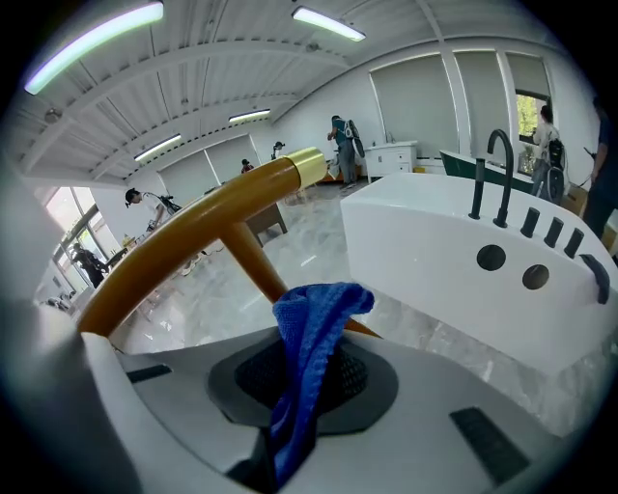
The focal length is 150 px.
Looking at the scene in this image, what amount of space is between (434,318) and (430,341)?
13.2 cm

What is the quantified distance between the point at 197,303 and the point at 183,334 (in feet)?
1.258

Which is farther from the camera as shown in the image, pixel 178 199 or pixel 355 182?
pixel 178 199

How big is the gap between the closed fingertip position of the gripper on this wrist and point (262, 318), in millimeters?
1039

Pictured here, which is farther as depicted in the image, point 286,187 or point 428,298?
point 428,298

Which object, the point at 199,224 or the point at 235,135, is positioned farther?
the point at 235,135

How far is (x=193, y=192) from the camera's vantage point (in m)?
3.807

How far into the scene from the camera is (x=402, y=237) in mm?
567

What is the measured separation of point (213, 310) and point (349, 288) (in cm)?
153.6

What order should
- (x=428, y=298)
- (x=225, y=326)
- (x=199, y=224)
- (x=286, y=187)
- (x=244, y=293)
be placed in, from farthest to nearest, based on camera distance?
(x=244, y=293), (x=225, y=326), (x=428, y=298), (x=286, y=187), (x=199, y=224)

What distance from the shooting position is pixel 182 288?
5.697 ft

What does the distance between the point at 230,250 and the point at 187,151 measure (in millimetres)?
5589

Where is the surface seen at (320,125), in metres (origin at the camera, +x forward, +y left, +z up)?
(3.219, -0.389, 3.537)

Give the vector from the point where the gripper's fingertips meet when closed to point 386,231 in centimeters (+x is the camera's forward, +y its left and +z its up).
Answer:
(50.6, -37.5, 16.4)

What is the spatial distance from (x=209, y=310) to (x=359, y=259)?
142.2 centimetres

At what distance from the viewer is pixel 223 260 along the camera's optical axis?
196.2 cm

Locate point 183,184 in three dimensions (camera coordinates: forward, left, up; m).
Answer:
(3.533, 3.808, 2.214)

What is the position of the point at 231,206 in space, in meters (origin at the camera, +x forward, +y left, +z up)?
(0.078, 0.044, 0.029)

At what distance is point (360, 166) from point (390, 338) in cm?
372.4

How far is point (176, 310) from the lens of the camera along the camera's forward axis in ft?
4.498

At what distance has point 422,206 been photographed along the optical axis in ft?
1.504

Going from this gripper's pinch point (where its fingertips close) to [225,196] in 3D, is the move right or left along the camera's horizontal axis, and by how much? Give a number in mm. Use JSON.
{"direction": "left", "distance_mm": 40}

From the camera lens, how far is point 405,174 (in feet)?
2.956

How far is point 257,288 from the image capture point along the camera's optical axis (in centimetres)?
128.0

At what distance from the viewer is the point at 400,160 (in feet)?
7.200

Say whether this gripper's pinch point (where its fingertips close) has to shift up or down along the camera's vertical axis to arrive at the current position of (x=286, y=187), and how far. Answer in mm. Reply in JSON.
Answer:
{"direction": "up", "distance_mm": 99}

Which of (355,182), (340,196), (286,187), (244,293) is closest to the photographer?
(286,187)
